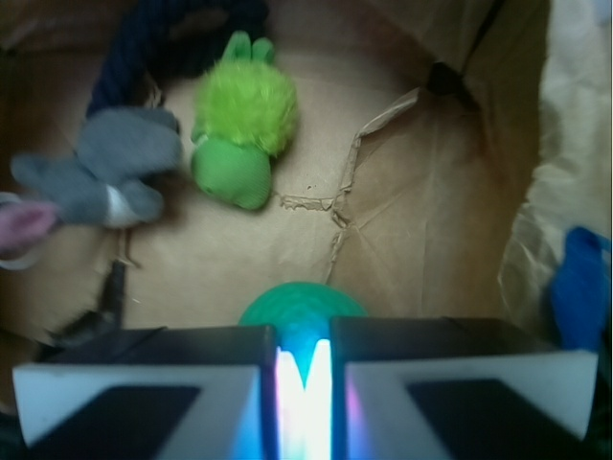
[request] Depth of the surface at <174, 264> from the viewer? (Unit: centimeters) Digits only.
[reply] 16.3
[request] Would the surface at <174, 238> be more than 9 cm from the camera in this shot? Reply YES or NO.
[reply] YES
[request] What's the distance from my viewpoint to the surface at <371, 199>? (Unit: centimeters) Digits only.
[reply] 16.7
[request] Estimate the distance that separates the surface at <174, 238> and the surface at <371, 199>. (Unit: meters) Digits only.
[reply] 0.105
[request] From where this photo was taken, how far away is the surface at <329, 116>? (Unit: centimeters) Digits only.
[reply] 16.6
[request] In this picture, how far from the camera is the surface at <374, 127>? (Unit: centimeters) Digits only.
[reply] 14.5
